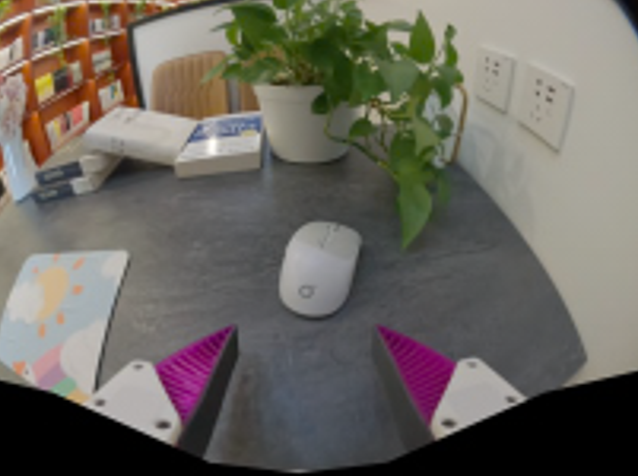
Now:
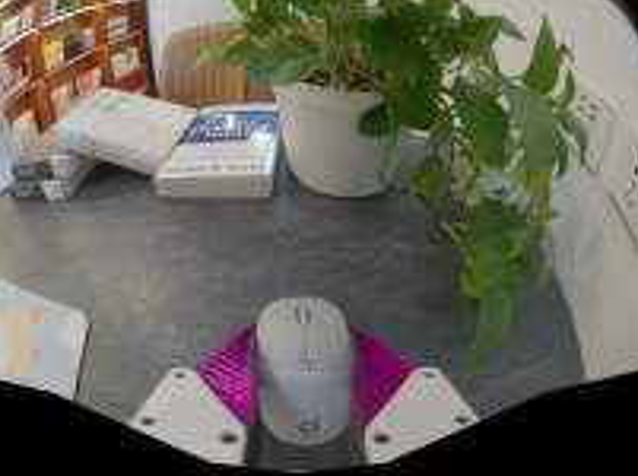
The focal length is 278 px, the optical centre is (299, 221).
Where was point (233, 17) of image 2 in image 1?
[215, 46]
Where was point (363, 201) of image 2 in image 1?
[325, 165]
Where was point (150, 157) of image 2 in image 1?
[169, 150]
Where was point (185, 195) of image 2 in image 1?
[198, 173]
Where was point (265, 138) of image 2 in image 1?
[251, 132]
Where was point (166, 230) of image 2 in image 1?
[187, 194]
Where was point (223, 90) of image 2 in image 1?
[209, 108]
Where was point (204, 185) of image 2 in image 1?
[212, 164]
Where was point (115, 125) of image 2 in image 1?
[137, 130]
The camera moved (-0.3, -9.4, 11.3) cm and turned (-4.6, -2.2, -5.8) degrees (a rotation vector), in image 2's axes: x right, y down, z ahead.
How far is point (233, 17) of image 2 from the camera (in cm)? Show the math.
Same point in image 1: (215, 46)
Lens distortion: too large to triangulate
Depth ≈ 96.6 cm
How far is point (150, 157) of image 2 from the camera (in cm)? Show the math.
Same point in image 1: (169, 150)
Lens distortion: too large to triangulate
Depth ≈ 30.6 cm
